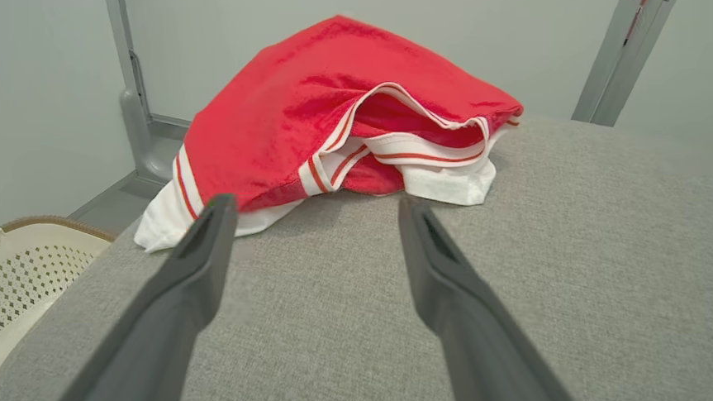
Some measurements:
What's the depth of point (615, 360) in this frame (cm)?
22.6
What's the depth of the garment located at (314, 109) in this frame (cm)?
29.3
What's the depth of point (359, 48) in this frame (cm)?
34.4
